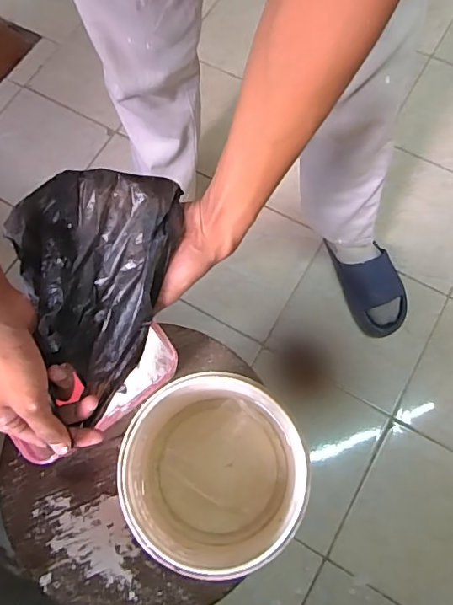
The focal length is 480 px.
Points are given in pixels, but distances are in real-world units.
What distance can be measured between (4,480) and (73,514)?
8.8 centimetres

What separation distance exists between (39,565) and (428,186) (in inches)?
42.42

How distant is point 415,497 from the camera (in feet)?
3.156

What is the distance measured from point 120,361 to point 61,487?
210mm

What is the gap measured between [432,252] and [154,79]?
73.1 centimetres

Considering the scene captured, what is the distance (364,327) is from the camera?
1052mm

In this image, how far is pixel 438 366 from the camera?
3.399ft

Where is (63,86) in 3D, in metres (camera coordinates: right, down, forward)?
(-0.439, -0.582, 1.306)

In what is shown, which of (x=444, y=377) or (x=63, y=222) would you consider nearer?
(x=63, y=222)

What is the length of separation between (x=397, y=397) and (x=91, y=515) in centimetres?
70.4

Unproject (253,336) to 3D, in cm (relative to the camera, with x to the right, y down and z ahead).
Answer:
(6.0, 7.5, 106.2)

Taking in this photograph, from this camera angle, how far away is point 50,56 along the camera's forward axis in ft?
4.381

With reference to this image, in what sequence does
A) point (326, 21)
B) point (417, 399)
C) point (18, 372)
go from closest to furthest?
point (326, 21), point (18, 372), point (417, 399)

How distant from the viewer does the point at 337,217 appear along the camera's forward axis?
0.891 m

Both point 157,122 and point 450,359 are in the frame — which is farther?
point 450,359

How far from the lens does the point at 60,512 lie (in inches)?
21.39

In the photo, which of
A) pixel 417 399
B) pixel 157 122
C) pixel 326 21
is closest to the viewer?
pixel 326 21

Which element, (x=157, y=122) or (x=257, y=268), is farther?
(x=257, y=268)

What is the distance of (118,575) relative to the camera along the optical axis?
0.525 m

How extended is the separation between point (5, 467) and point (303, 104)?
0.499 meters

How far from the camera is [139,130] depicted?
2.716ft

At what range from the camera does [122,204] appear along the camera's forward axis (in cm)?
41.3

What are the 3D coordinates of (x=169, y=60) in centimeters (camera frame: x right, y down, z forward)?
(-7.8, -33.4, 66.9)
